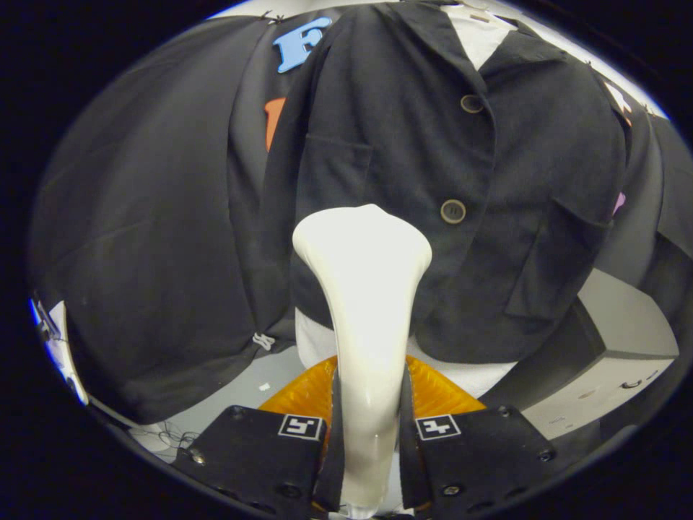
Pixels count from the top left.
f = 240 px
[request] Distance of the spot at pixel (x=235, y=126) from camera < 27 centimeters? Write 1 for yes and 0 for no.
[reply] 0
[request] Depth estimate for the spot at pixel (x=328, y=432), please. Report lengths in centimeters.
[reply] In this image, the depth of the spot at pixel (x=328, y=432) is roughly 6.5 centimeters.
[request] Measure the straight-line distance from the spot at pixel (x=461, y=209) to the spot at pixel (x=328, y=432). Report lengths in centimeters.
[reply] The segment joining the spot at pixel (x=461, y=209) and the spot at pixel (x=328, y=432) has a length of 19.5 centimeters.
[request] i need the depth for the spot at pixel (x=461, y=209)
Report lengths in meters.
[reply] Relative to the camera, the spot at pixel (x=461, y=209) sits at a depth of 0.176 meters.
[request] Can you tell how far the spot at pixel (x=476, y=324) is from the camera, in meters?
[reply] The estimated depth of the spot at pixel (x=476, y=324) from the camera is 0.217 meters.
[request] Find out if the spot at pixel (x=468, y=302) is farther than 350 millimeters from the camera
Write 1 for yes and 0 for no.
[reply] 0
